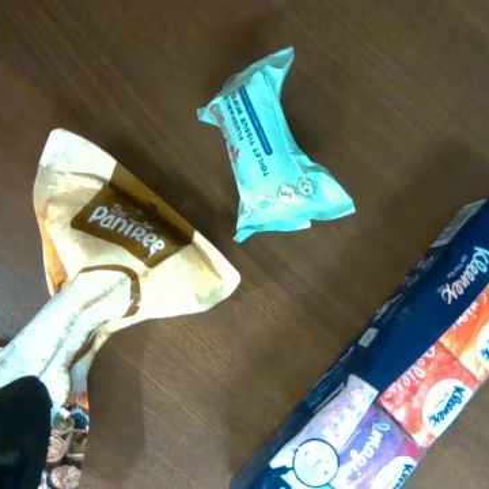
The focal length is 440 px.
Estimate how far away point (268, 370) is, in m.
0.32
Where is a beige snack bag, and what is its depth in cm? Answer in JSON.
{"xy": [137, 270], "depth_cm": 27.1}
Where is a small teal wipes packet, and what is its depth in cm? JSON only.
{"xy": [291, 194], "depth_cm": 28.2}
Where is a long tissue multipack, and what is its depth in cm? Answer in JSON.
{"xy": [387, 398], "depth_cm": 26.6}
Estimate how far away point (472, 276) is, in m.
0.28
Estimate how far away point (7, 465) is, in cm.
7.1
